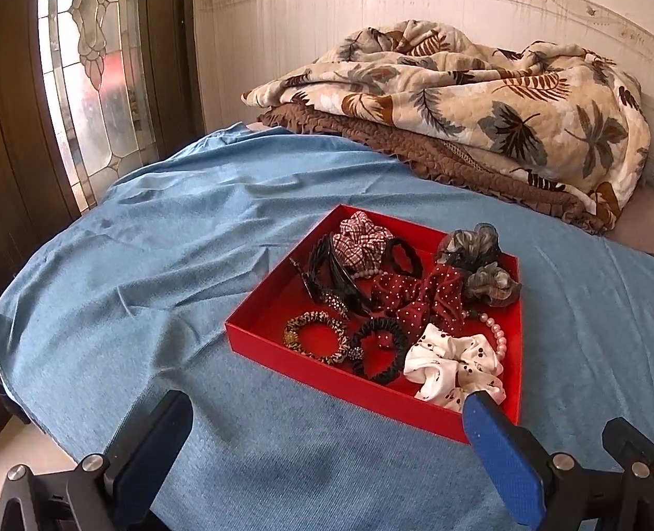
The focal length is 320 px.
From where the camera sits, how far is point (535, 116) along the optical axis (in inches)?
17.67

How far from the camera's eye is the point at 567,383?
0.767 ft

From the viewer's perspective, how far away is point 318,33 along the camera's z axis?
2.720ft

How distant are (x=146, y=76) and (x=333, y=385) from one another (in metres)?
1.124

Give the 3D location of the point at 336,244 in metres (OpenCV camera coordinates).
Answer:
(0.010, -0.022, 0.347)

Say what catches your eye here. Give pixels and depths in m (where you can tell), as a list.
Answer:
- red tray (279,299): 0.308 m
- black scrunchie (381,349): 0.263 m
- checked scrunchie (360,246): 0.341 m
- grey scrunchie (480,259): 0.311 m
- glass door (92,66)
- pearl bracelet (493,326)

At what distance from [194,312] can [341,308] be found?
14.5 cm

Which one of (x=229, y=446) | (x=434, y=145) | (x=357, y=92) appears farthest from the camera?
(x=357, y=92)

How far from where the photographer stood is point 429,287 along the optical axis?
0.912 feet

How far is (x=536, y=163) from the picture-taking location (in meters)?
0.483

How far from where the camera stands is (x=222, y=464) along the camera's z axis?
0.572ft

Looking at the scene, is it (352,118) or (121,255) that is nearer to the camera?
(121,255)

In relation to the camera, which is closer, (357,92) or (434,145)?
(434,145)

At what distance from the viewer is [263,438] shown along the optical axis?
7.70 inches

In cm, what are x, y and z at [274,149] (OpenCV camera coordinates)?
(-11.0, -24.9, 64.5)

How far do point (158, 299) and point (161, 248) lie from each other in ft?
0.365

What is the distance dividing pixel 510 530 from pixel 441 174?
596 mm

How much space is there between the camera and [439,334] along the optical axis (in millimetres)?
229
